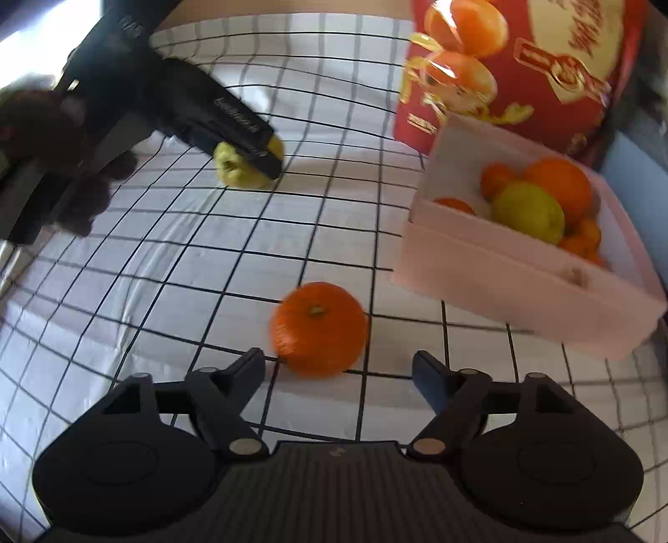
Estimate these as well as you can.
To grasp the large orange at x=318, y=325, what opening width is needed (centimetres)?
Around 4.4 cm, I'd say.

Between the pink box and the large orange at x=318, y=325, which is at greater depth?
The pink box is further away.

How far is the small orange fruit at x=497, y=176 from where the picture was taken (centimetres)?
Looks like 25.6 cm.

